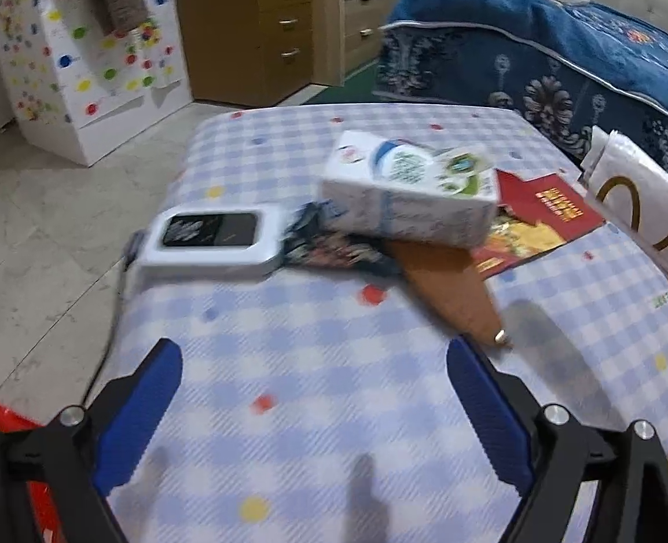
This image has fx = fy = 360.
### Could you estimate how far the dark packet is from the camera? Give it in cm. Digits only.
22

### Give the pixel coordinates of the checked tablecloth.
column 315, row 355

### What's the camera's distance to the dark screen? Give it in cm. Digits only.
22

### Does the photo show a white carton? Answer yes or no.
yes

